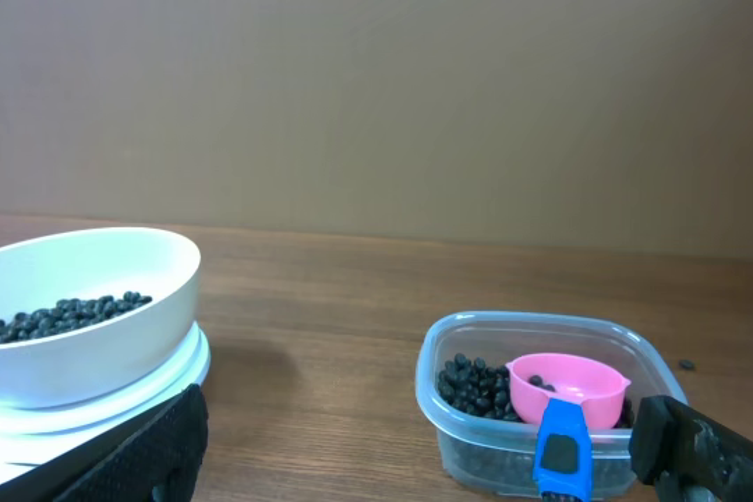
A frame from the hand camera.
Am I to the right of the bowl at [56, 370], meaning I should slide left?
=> yes
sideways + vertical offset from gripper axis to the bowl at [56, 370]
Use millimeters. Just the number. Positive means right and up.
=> (-213, -97)
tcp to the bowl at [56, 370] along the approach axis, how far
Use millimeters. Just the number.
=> 131
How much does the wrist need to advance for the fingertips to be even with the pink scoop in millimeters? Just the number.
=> 181
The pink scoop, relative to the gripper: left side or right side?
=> right
